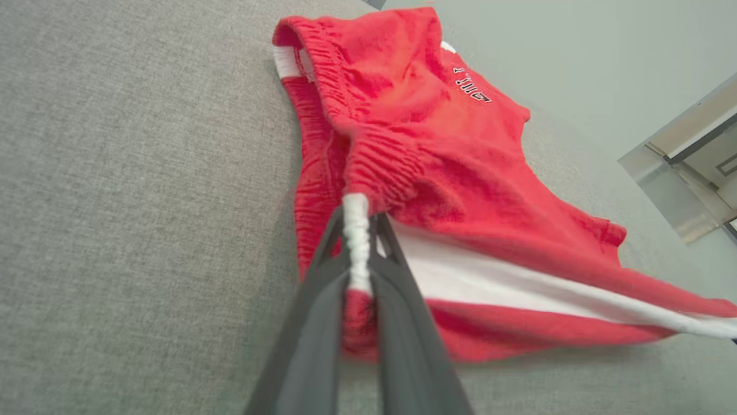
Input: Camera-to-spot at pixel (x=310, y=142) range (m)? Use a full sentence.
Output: The distance from the camera to the spot at pixel (x=310, y=142) is 0.173 metres.
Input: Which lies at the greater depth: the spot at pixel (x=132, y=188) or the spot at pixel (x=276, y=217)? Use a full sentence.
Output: Of the spot at pixel (x=132, y=188) and the spot at pixel (x=276, y=217), the camera is farther from the spot at pixel (x=276, y=217).
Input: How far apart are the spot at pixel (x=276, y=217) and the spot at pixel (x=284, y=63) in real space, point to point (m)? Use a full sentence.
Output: Going straight from the spot at pixel (x=276, y=217) to the spot at pixel (x=284, y=63) covers 0.106 metres.
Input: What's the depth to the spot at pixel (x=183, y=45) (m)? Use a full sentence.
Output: The camera is separated from the spot at pixel (x=183, y=45) by 0.174 metres.
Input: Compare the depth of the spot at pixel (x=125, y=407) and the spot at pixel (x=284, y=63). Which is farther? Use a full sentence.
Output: Given the spot at pixel (x=125, y=407) and the spot at pixel (x=284, y=63), the farther one from the lens is the spot at pixel (x=284, y=63).
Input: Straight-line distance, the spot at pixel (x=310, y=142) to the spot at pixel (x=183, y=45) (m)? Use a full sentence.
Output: The direct distance between the spot at pixel (x=310, y=142) and the spot at pixel (x=183, y=45) works out to 0.090 metres.
